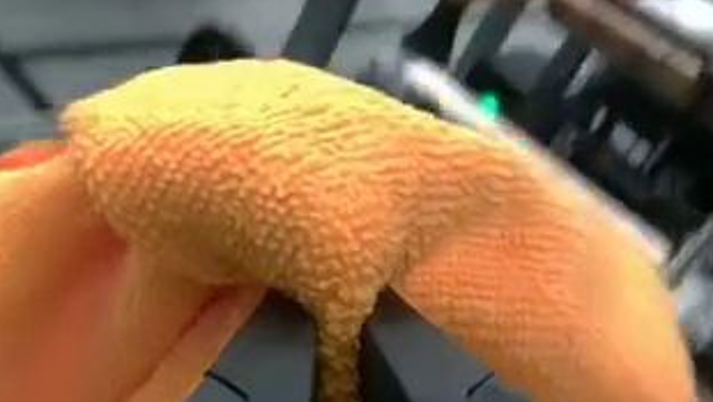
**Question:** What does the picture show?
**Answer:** A close-up of an orange terry towel pinched by a dark gripper, with a blurry background.

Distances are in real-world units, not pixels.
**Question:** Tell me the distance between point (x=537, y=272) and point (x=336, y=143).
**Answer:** 3.6 cm

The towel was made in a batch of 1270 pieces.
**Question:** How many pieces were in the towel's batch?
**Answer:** The towel's batch had 1270 pieces.

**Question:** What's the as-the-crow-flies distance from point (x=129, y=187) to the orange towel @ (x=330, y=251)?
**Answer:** 2.8 cm

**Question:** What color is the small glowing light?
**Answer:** Green

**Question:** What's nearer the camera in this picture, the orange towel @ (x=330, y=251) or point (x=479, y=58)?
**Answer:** the orange towel @ (x=330, y=251)

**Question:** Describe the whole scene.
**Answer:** A textured orange towel fills most of the view, bunched up and held between the dark jaws of a gripper. Behind it, the background is blurred, with dark and grey shapes, a pale diagonal bar and a small green light.

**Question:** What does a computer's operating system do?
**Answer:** Manages hardware and runs programs

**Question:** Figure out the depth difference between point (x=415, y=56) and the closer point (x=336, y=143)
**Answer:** 343.6 cm

